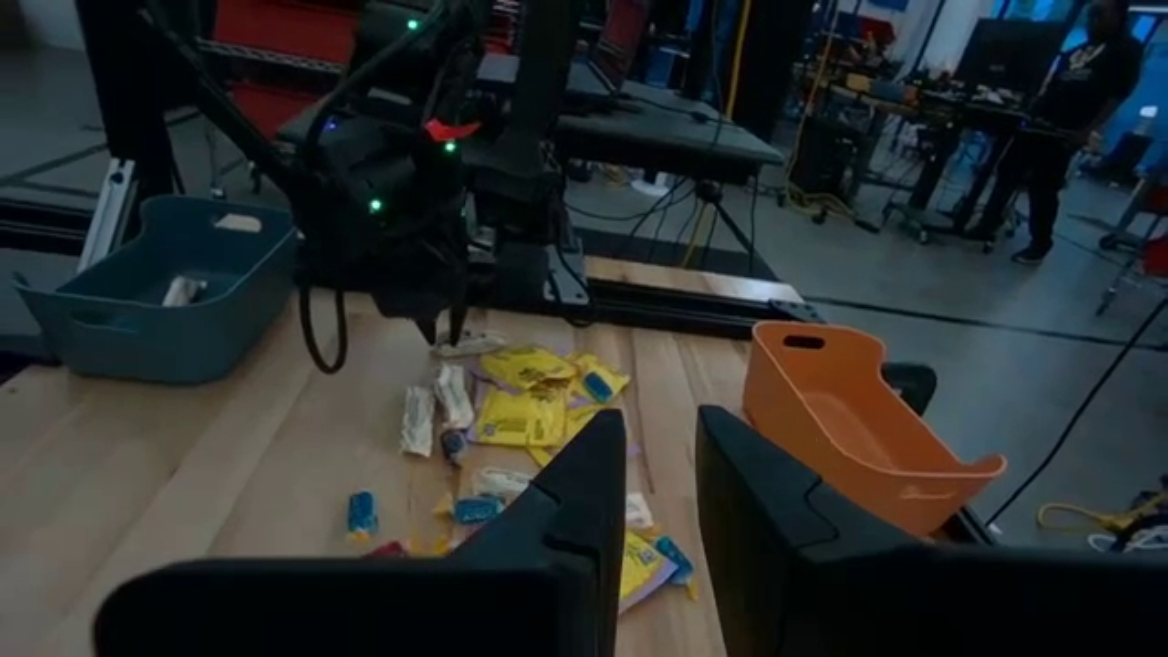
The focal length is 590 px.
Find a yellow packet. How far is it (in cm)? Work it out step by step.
Position in the image: (521, 365)
Edge pixels: (482, 368), (575, 368)
Apparent size = 575 - 482 = 93 px
True size: about 8.5 cm
Distance from the camera = focal length * true size / apparent size = 590 * 8.5 / 93 = 53.9 cm
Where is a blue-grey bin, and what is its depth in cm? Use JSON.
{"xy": [115, 336], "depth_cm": 41.6}
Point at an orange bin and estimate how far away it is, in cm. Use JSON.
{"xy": [816, 364], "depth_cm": 59.4}
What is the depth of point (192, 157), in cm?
287.9
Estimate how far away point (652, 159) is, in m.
0.94
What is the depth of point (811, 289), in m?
3.17
